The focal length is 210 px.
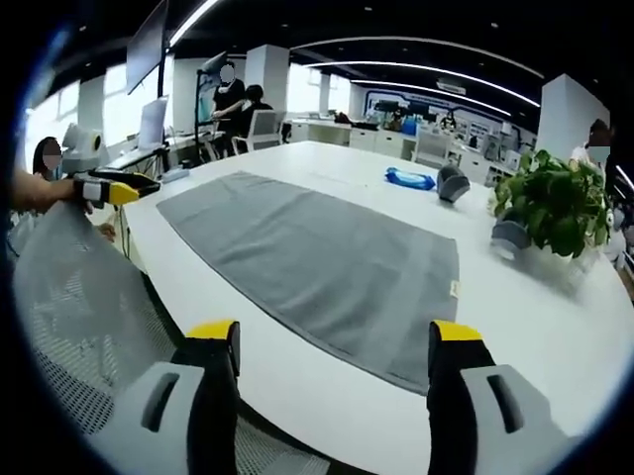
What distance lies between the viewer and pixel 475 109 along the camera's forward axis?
4.494 meters

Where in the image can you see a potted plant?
(550, 208)

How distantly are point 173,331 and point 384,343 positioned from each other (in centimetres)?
25.6

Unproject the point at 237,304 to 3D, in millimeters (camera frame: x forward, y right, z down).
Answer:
(239, -117, 94)

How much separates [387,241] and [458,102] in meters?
7.104

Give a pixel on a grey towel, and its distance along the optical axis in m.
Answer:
(317,262), 0.318 m

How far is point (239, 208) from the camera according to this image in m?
0.449

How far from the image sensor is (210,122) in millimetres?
1593

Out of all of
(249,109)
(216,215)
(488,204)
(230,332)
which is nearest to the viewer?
(230,332)

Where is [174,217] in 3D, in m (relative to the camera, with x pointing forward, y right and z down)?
(0.400, -0.365, -0.032)

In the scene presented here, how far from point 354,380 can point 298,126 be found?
376.4 cm

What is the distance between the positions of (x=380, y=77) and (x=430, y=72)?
1735 mm

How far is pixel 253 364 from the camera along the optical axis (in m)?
0.174

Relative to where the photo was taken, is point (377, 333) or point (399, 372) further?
point (377, 333)

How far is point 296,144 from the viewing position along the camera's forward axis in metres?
1.176

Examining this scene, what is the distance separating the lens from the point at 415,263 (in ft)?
1.083

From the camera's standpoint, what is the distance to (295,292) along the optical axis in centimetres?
26.6

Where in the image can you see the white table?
(535, 317)

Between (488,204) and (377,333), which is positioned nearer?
(377,333)

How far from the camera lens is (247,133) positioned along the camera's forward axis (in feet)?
6.827
